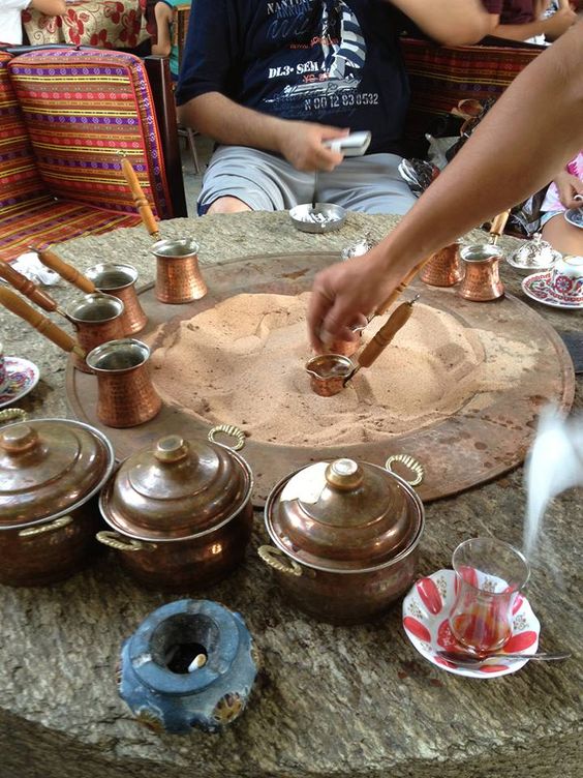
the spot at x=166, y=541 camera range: 76.4cm
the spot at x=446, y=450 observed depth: 95.6cm
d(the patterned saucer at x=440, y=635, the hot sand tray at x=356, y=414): 32.0cm
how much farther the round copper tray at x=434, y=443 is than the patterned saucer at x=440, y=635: 20.0cm
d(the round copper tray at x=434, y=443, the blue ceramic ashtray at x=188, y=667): 37.4cm
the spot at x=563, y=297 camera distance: 122.3cm
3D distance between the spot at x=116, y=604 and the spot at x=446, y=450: 37.7cm
